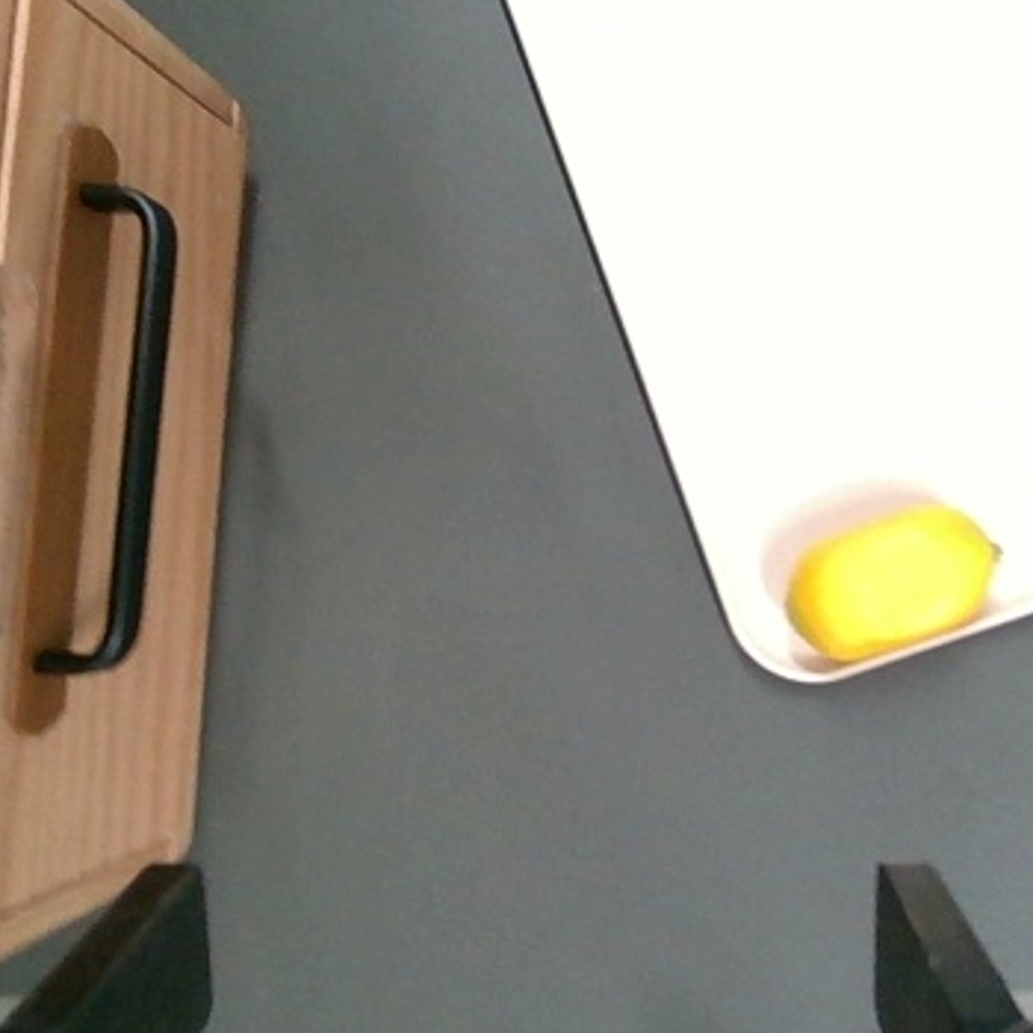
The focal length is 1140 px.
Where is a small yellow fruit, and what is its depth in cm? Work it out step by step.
Pixel: (898, 579)
Opposite edges: (791, 620), (993, 545)
Apparent size = √((993 - 791)² + (620 - 545)²) = 215 px
True size ≈ 8.1 cm
Depth = focal length × true size / apparent size = 1140 × 8.1 / 215 = 42.9 cm
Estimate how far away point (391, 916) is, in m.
0.496
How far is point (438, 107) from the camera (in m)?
0.505
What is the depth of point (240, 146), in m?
0.500
